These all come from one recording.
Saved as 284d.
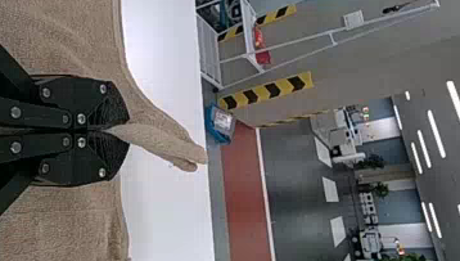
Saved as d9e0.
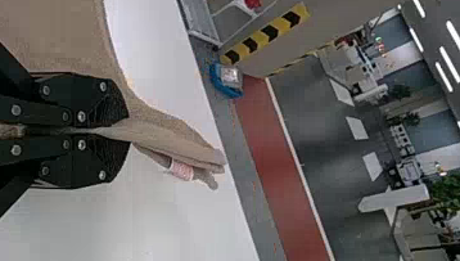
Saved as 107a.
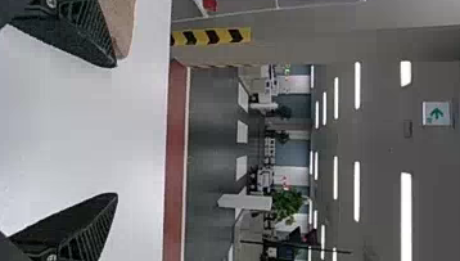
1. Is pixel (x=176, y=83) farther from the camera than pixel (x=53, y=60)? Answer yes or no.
Yes.
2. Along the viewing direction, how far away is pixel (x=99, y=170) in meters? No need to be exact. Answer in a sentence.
Pixel (x=99, y=170) has a depth from the camera of 0.4 meters.
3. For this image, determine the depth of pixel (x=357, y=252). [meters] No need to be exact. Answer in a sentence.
The camera sees pixel (x=357, y=252) at a depth of 5.7 meters.
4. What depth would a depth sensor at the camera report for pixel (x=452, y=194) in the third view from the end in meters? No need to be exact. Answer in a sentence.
The estimated depth of pixel (x=452, y=194) in the third view from the end from the camera is 6.8 meters.
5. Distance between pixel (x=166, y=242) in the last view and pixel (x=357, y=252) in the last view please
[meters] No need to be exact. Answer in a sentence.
From pixel (x=166, y=242) in the last view to pixel (x=357, y=252) in the last view it is 4.5 meters.
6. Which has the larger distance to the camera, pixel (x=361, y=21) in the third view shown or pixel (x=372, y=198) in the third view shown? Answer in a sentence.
From the camera's viewpoint, the farther of pixel (x=361, y=21) in the third view shown and pixel (x=372, y=198) in the third view shown is pixel (x=372, y=198) in the third view shown.
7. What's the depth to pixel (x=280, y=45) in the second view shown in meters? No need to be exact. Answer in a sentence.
The camera is separated from pixel (x=280, y=45) in the second view shown by 2.4 meters.
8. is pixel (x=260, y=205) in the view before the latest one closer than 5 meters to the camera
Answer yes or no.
Yes.
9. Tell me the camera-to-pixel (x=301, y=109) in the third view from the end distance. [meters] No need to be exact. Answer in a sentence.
In camera coordinates, pixel (x=301, y=109) in the third view from the end has a depth of 2.6 meters.
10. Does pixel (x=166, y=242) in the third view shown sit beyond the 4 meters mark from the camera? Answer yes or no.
No.
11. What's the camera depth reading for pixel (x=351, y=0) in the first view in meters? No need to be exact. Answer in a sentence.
The distance between the lens and pixel (x=351, y=0) in the first view is 2.0 meters.
